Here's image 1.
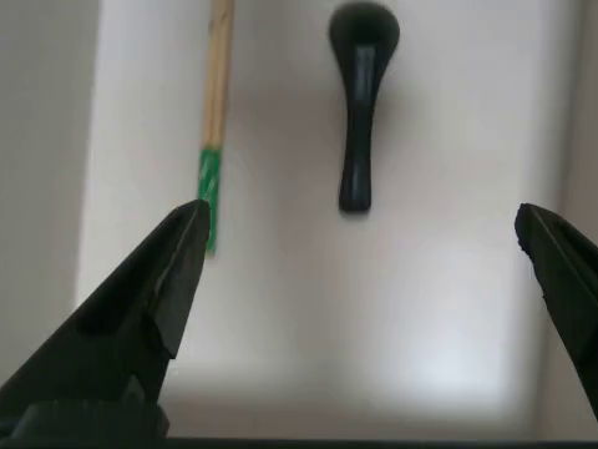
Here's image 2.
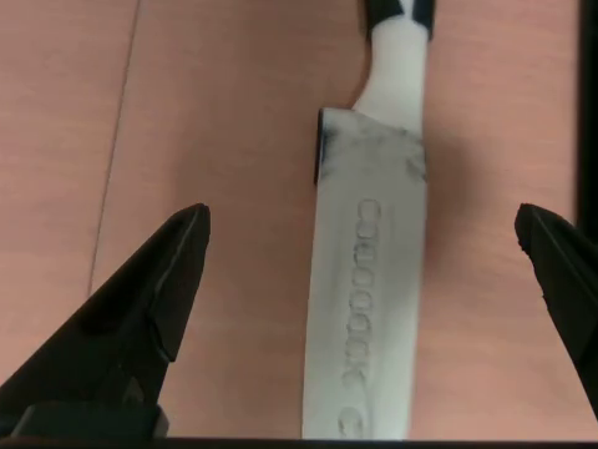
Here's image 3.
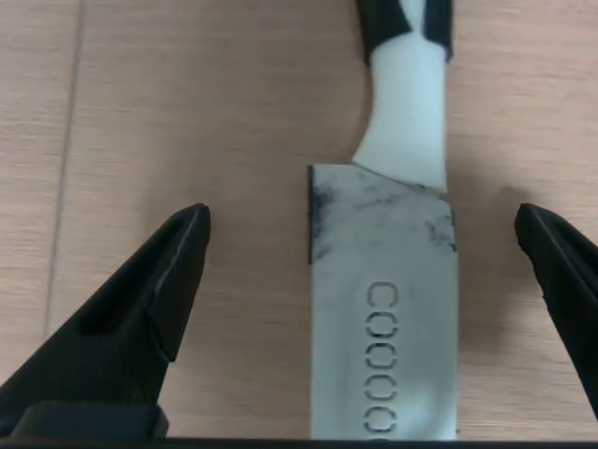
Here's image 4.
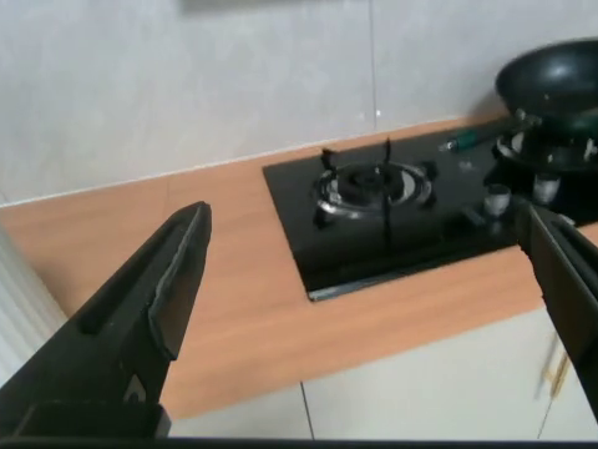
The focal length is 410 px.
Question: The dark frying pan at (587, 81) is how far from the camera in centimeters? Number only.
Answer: 70.8

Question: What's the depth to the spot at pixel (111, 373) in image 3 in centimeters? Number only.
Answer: 7.5

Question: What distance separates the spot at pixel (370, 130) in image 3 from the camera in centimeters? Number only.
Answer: 14.3

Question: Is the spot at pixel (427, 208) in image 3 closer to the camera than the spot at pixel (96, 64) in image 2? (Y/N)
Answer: Y

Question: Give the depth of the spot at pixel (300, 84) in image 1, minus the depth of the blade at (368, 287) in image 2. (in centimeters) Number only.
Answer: 10.2

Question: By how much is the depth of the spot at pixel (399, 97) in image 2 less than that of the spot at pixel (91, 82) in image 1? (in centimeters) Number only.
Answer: 9.4

